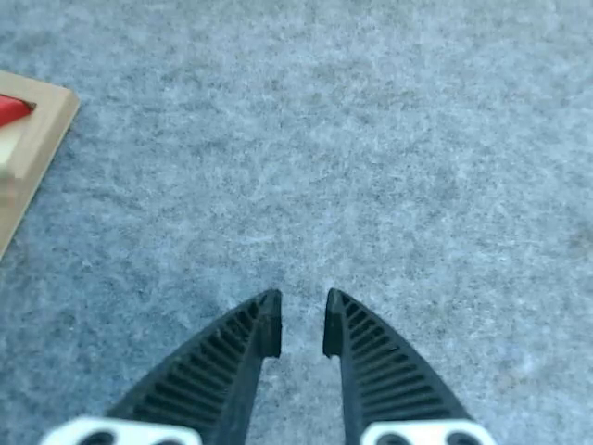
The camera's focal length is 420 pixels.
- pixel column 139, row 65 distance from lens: 7.3 in
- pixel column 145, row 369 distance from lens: 5.8 in
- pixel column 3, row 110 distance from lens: 6.5 in
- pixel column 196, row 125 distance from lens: 6.9 in
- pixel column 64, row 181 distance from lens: 6.6 in
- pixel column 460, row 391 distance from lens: 5.9 in
